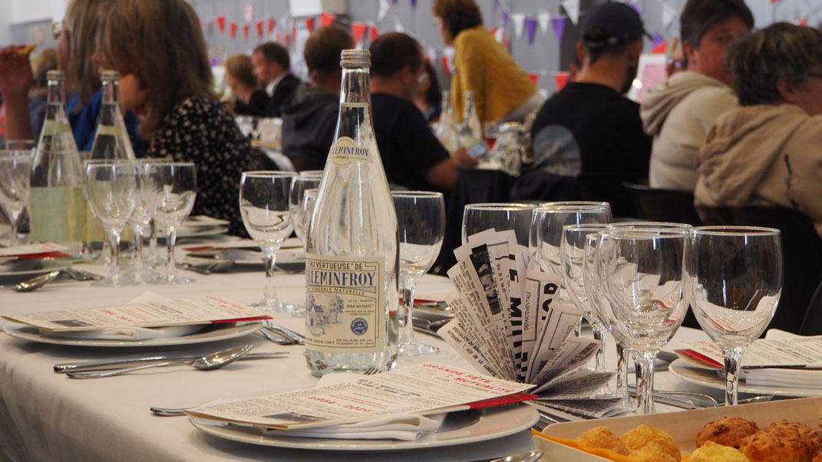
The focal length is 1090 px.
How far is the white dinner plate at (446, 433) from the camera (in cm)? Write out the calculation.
Endpoints: (203, 431), (539, 418)
True span ≈ 27.4 cm
Apparent span = √((539 - 203)² + (431 - 418)²) = 336 px
Distance from the camera = focal length × true span / apparent span = 1090 × 27.4 / 336 = 88.9 cm
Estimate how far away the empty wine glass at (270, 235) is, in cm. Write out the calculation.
Endpoints: (267, 171), (263, 310)
True span ≈ 20.2 cm
Apparent span = √((267 - 263)² + (310 - 171)²) = 139 px
Distance from the camera = focal length × true span / apparent span = 1090 × 20.2 / 139 = 158.4 cm
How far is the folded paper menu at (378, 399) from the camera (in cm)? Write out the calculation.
Endpoints: (187, 410), (529, 386)
True span ≈ 29.3 cm
Apparent span = √((529 - 187)² + (410 - 386)²) = 343 px
Distance from the camera = focal length × true span / apparent span = 1090 × 29.3 / 343 = 93.1 cm
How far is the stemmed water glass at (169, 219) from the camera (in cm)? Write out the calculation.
Endpoints: (173, 162), (173, 283)
True span ≈ 19.5 cm
Apparent span = 283 - 162 = 121 px
Distance from the camera = focal length × true span / apparent span = 1090 × 19.5 / 121 = 175.7 cm
